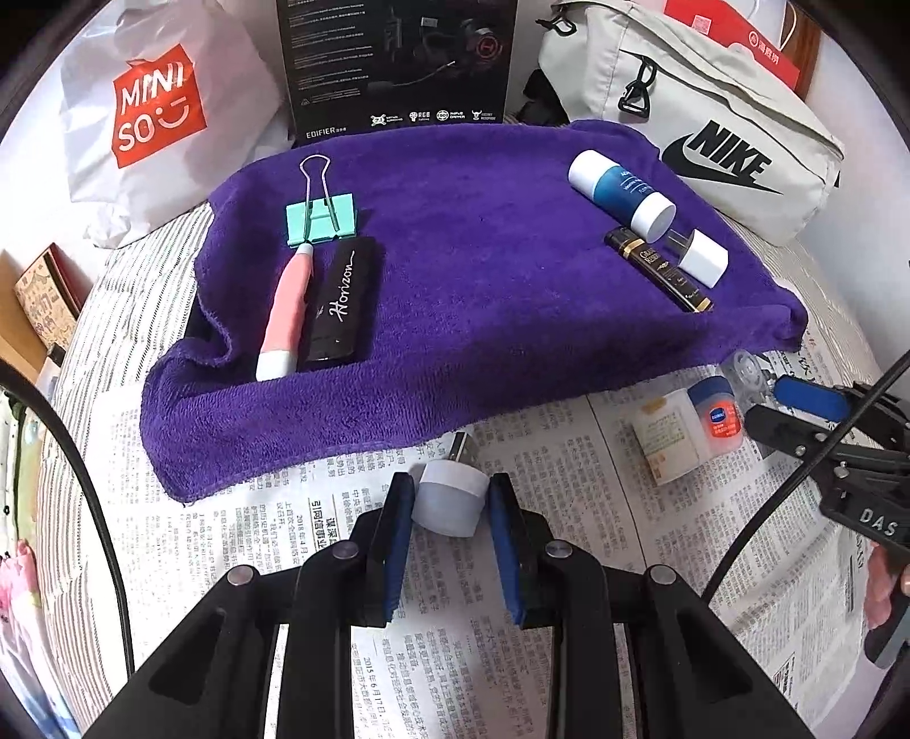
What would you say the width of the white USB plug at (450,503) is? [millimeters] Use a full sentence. The estimated width of the white USB plug at (450,503) is 22 millimeters.
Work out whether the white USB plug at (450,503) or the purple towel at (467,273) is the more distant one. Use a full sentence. For the white USB plug at (450,503) versus the purple towel at (467,273), the deeper object is the purple towel.
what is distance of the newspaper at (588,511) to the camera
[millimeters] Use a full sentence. The camera is separated from the newspaper at (588,511) by 124 millimeters.
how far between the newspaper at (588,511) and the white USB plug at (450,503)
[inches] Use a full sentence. The Euclidean distance from the newspaper at (588,511) to the white USB plug at (450,503) measures 2.3 inches.
